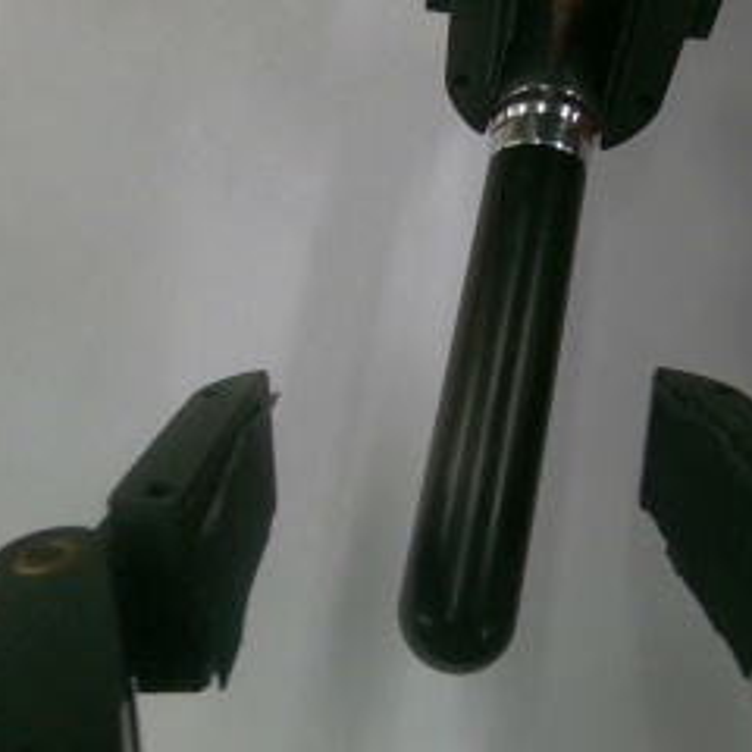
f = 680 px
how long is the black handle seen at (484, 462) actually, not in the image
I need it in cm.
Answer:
about 7.7 centimetres
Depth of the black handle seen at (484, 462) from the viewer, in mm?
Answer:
about 93 millimetres
